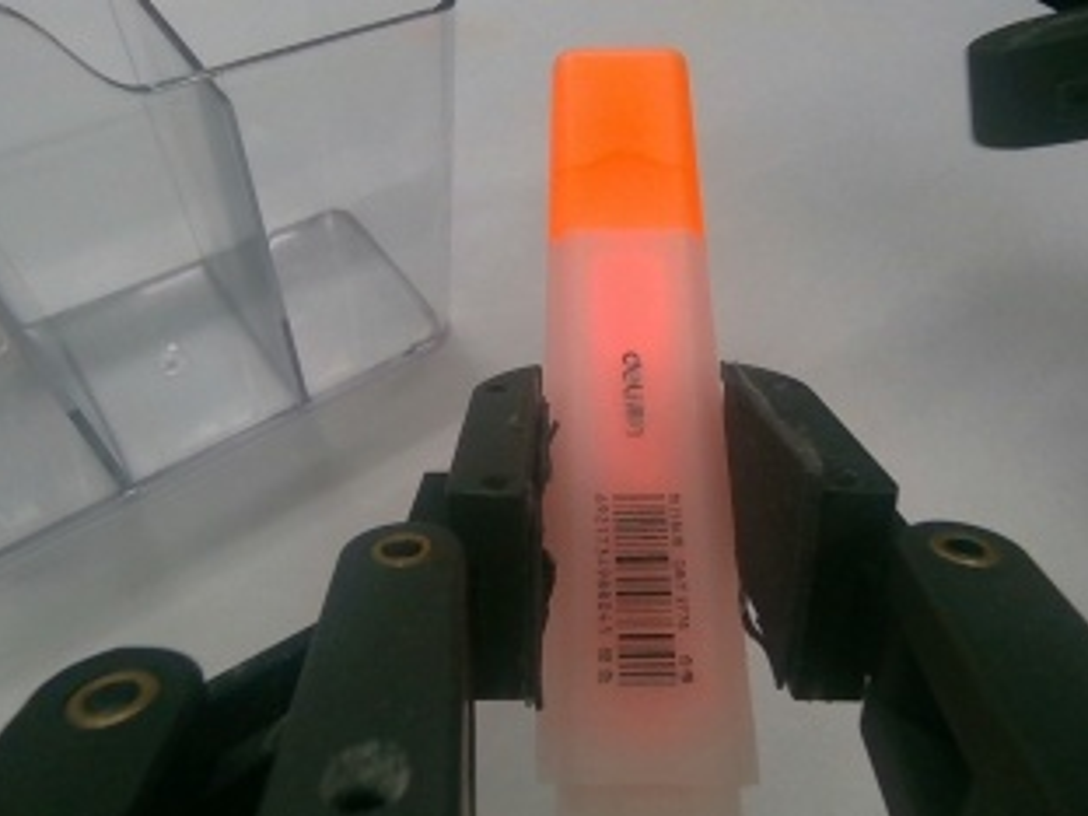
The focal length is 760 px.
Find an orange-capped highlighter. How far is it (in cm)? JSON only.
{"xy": [645, 719], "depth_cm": 7.6}
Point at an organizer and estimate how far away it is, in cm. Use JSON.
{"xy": [131, 180], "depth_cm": 11.2}
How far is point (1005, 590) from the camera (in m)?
0.07
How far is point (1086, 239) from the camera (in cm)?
25.0
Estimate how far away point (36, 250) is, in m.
0.11
